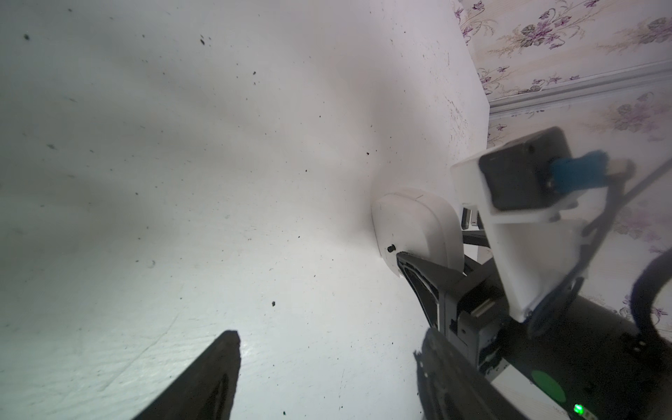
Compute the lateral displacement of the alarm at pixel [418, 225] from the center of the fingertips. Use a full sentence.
Compared with the fingertips, the alarm at pixel [418, 225] sits off to the side by 0.072 m to the right.
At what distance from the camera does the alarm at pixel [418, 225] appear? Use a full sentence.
In this image, the depth of the alarm at pixel [418, 225] is roughly 0.197 m.
